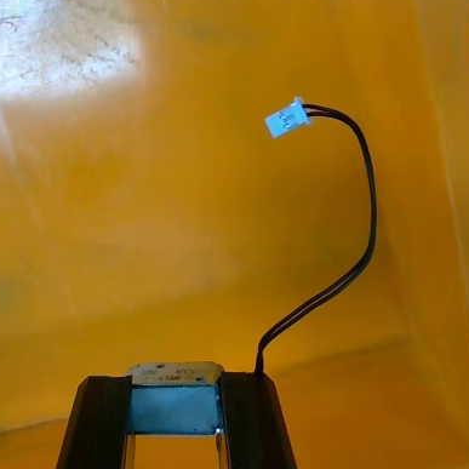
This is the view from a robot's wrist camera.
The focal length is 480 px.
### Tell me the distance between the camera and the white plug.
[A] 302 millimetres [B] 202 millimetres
B

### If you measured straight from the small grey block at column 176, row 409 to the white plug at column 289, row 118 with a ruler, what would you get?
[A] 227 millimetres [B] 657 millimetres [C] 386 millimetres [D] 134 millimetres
D

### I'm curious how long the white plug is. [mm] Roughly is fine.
18 millimetres

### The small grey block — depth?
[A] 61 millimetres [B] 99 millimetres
B

